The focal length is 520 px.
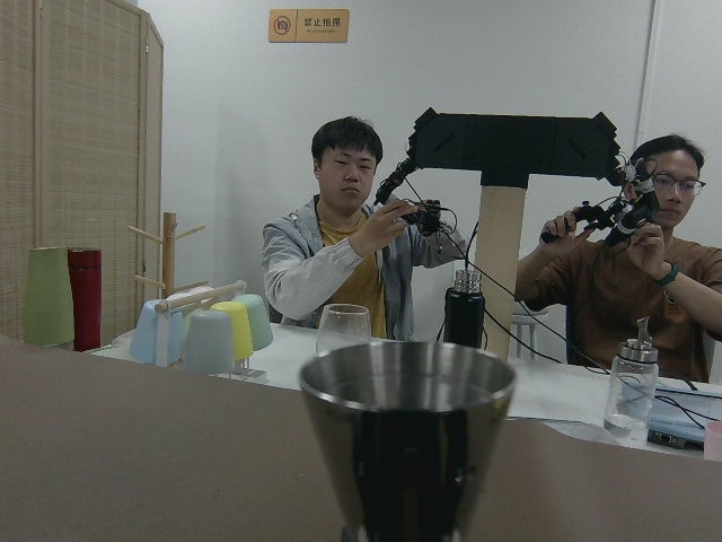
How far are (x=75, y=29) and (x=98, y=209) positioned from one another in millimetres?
546

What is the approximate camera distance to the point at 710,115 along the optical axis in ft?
7.047

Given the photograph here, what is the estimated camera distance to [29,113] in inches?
57.23

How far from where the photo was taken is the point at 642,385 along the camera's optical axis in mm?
730

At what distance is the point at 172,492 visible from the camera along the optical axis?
1.346 ft

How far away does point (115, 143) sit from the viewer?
1766mm

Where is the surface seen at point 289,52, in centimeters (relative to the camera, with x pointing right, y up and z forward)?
(-34.9, 106.8, 253.0)

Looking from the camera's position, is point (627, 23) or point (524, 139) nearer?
point (524, 139)

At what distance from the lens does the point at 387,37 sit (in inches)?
95.45

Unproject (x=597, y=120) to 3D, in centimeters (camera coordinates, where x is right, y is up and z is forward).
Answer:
(47.8, 31.2, 106.3)

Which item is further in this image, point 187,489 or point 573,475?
point 573,475

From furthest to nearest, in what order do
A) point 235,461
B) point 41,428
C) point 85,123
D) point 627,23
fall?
1. point 627,23
2. point 85,123
3. point 41,428
4. point 235,461

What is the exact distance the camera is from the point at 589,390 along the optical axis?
1.050 m

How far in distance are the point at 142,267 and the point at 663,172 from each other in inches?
68.78

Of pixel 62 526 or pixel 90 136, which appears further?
pixel 90 136

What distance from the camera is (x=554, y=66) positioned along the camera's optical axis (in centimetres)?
227.8

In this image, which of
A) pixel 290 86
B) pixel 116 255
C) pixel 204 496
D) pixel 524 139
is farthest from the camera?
pixel 290 86

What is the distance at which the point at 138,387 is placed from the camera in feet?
2.018

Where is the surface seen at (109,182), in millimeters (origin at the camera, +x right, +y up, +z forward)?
(-848, 309, 1767)

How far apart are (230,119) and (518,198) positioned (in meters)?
1.903

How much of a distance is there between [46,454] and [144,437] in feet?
0.265

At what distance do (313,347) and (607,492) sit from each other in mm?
818

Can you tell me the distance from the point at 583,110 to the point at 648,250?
122.6cm
